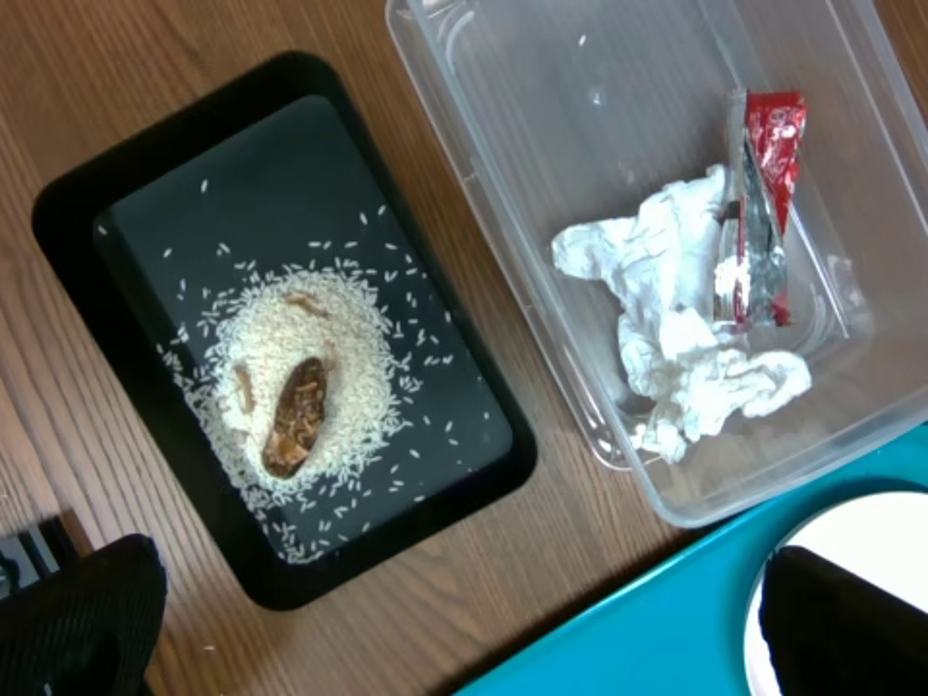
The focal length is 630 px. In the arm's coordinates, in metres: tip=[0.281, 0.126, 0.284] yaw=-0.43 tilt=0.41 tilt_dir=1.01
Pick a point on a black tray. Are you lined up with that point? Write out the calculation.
Black tray: pixel (267, 142)
Where the gripper would land: (437, 381)
Offset right in the picture ~ -0.101 m
Offset up in the picture ~ 0.141 m
Picture right, in the arm's axes = (cos(yaw), sin(yaw)) = (cos(-0.43), sin(-0.43)) = (0.909, -0.417)
Picture up, in the arm's axes = (-sin(yaw), cos(yaw)) = (0.417, 0.909)
Move = offset right * picture right + offset up * picture up = -0.101 * (0.909, -0.417) + 0.141 * (0.417, 0.909) = (-0.033, 0.170) m
New position = tip + move = (0.281, 0.126) + (-0.033, 0.170) = (0.248, 0.296) m
Length of the move = sqrt((-0.033)**2 + 0.170**2) = 0.173 m
Lined up (within 0.02 m)? 0.173 >= 0.02, so no
